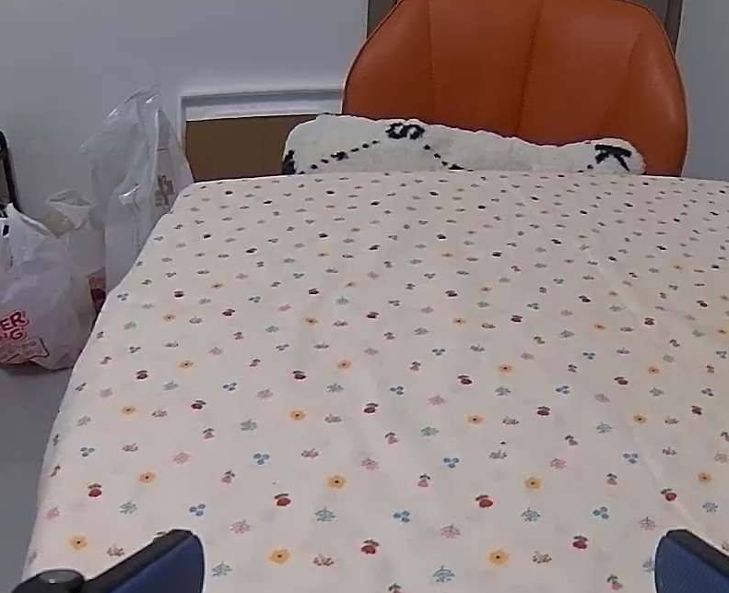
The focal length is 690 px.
* **farther from viewpoint the point at column 336, row 299 vs the point at column 366, row 539:** the point at column 336, row 299
* **the point at column 36, row 455 distance from lens:** 132.5 cm
* **the point at column 649, row 574 ↔ the point at column 336, row 299 distance:** 25.5 cm
* **farther item, the point at column 468, row 159 vs the point at column 649, row 574:** the point at column 468, row 159
* **depth reading for the point at column 672, row 239:** 53.0 cm
